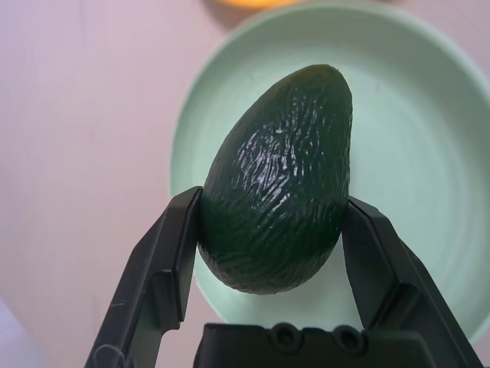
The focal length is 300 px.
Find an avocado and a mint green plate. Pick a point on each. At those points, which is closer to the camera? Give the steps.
Avocado: at (274, 199), depth ≈ 9.2 cm
Mint green plate: at (421, 151), depth ≈ 13.6 cm
Compare the depths: 9.2 < 13.6
Closer: avocado
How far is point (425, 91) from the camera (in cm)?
13.3
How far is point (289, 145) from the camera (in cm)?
9.4
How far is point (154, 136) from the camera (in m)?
0.254
